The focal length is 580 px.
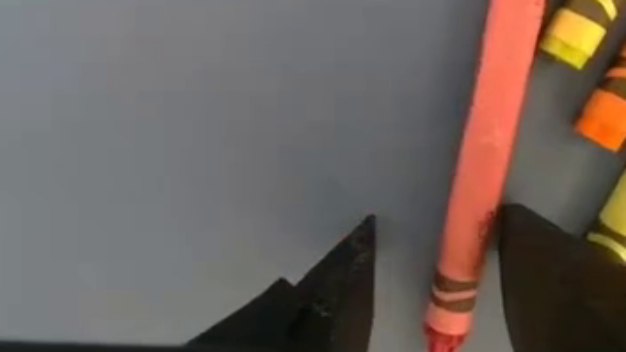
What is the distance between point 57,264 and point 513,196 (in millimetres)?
87

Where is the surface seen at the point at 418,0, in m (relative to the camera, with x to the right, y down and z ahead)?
(0.018, -0.030, 0.095)

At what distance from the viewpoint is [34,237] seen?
4.38 inches

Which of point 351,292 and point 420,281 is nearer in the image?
point 351,292

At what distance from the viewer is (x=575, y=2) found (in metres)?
0.09

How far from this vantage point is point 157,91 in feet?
0.33

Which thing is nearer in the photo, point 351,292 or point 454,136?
point 351,292

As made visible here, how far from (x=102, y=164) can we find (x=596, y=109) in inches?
3.46

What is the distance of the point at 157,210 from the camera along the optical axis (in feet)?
0.36

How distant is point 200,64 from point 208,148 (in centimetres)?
1.5

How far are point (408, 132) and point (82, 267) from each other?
0.07 meters

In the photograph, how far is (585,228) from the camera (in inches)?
4.36

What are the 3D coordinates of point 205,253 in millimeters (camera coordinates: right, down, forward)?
(-20, 14, 113)

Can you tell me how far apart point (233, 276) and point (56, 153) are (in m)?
0.04

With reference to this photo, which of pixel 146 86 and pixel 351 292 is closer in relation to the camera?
pixel 351 292

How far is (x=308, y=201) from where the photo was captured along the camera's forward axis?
0.11 meters

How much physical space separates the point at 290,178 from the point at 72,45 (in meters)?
0.04

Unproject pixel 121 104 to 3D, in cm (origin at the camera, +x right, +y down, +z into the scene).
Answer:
(-3.3, -1.3, 10.2)

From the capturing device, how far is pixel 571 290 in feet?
0.22

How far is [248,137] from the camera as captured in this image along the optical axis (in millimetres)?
104

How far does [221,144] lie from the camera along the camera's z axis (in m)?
0.10
